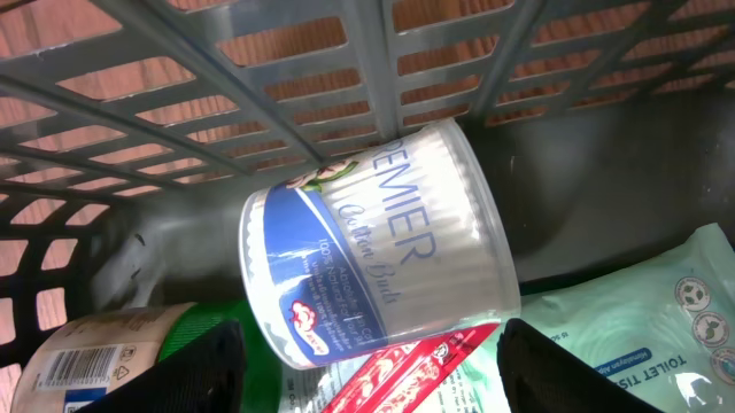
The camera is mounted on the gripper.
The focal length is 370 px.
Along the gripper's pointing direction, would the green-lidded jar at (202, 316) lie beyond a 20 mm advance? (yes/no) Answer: yes
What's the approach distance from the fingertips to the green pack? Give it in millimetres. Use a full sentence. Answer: The green pack lies ahead of the gripper tips, along the gripper axis, by 50 mm.
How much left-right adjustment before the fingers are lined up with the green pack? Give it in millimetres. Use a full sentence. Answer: The arm's lateral step to align the jaws with the green pack is 118 mm to the right.
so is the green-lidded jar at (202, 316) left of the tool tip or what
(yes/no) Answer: yes
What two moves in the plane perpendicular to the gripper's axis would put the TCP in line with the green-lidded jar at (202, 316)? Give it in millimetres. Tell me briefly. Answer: Go 68 mm to the left and 35 mm down.
